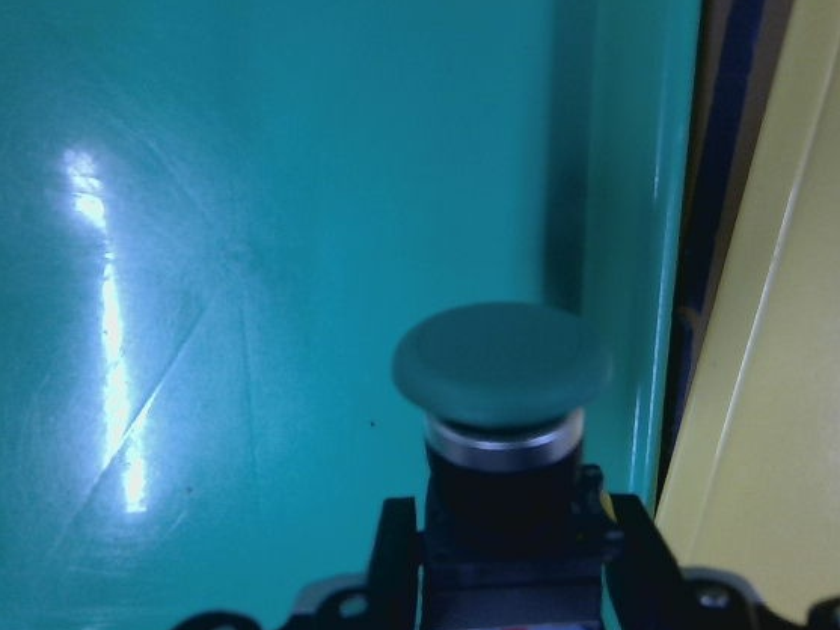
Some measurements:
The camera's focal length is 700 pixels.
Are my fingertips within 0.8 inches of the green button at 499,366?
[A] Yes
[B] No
[B] No
